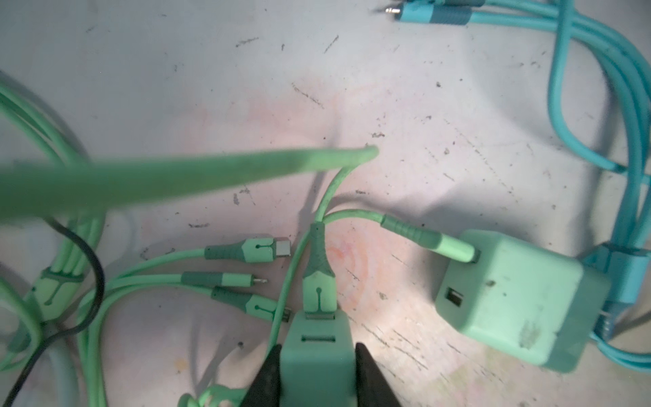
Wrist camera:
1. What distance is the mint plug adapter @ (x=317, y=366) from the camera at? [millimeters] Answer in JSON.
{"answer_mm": 73}
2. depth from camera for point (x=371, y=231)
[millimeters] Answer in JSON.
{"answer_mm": 111}
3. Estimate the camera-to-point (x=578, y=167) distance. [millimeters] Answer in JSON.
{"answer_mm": 106}
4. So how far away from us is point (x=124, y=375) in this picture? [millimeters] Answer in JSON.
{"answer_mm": 118}
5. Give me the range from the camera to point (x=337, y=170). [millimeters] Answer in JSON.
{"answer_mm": 110}
